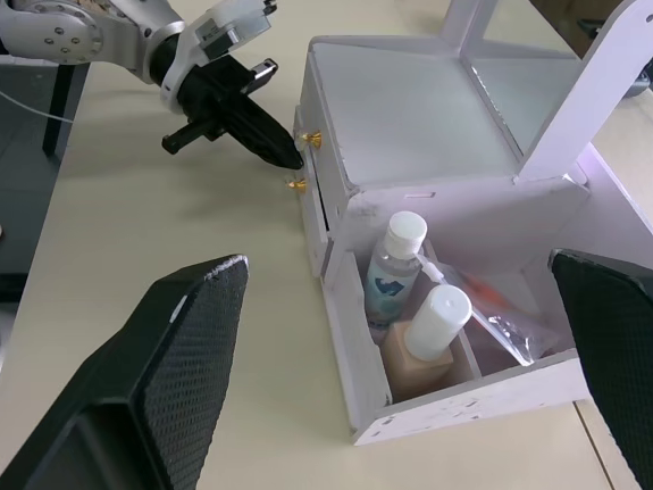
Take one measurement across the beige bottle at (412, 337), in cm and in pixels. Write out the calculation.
Actual size ≈ 4.0 cm
Endpoints: (390, 327), (452, 357)
Size in the image = √((452 − 390)² + (357 − 327)²) = 69 px
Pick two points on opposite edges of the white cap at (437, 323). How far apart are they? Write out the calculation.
Actual size ≈ 2.3 cm
Endpoints: (419, 309), (454, 336)
Size in the image = √((454 − 419)² + (336 − 309)²) = 44 px
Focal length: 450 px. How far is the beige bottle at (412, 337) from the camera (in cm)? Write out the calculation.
Depth = focal length × actual size ÷ size in the image = 450 × 4.0 ÷ 69 = 26.1 cm
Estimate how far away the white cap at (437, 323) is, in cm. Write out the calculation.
Depth = focal length × actual size ÷ size in the image = 450 × 2.3 ÷ 44 = 23.5 cm
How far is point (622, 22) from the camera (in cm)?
19.9
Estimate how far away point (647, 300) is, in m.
0.069
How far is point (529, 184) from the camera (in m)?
0.293
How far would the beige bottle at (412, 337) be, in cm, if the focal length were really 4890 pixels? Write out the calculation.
Depth = focal length × actual size ÷ size in the image = 4890 × 4.0 ÷ 69 = 283.5 cm
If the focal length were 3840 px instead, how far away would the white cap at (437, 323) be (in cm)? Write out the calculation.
Depth = focal length × actual size ÷ size in the image = 3840 × 2.3 ÷ 44 = 200.7 cm
